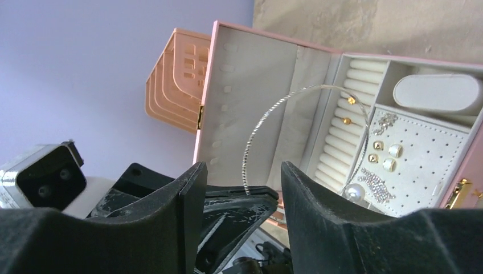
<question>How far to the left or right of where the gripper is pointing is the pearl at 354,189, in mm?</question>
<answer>For the pearl at 354,189: 136 mm to the right.</answer>
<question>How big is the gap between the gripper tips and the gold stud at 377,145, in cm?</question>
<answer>Around 20.1 cm, I'd say.</answer>
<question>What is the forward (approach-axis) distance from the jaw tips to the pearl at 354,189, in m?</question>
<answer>0.062 m.</answer>
